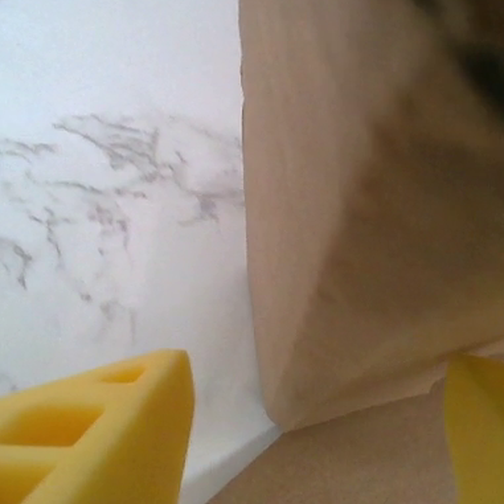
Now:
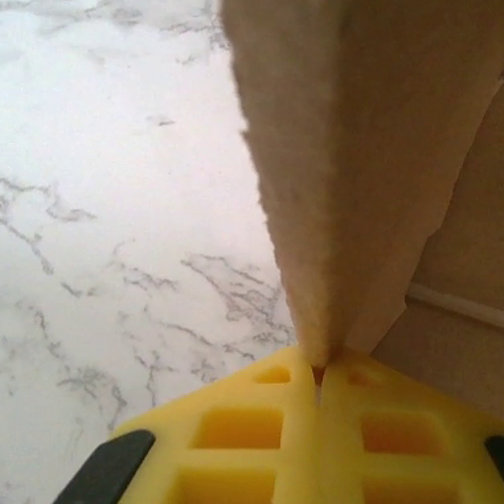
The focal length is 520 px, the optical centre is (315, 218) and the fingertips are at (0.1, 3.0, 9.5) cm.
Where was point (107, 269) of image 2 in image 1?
out of view
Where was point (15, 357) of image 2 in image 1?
out of view
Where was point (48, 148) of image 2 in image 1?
out of view
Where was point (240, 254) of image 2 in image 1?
[112, 110]
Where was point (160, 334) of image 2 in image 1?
[49, 192]
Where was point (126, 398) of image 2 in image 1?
[29, 253]
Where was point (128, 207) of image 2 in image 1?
out of view
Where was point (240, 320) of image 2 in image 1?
[124, 166]
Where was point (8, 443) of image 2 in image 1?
out of view
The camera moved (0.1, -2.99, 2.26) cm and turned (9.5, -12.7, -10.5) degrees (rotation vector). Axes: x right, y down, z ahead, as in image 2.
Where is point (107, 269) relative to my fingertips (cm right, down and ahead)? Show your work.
Same point in image 1: out of view, so can't triangulate
Estimated depth ≈ 18.6 cm
Right of the camera = (x - centre x) * depth / focal length = (107 - 315) * 18.6 / 520 = -7.4 cm
Down from the camera = (y - centre y) * depth / focal length = (269 - 218) * 18.6 / 520 = 1.8 cm
Offset = (right, down, depth) - fingertips = (-7.4, 1.8, 18.6) - (0.1, 3.0, 9.5) = (-7.5, -1.2, 9.1) cm
Would closing now pinch that exact spot? no
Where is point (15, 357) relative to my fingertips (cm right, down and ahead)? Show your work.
Same point in image 1: out of view, so can't triangulate
Estimated depth ≈ 17.0 cm
Right of the camera ≈ -10.0 cm
Down from the camera ≈ 4.6 cm
Offset = (right, down, depth) - fingertips = (-10.0, 4.6, 17.0) - (0.1, 3.0, 9.5) = (-10.1, 1.6, 7.5) cm
Would closing now pinch that exact spot? no
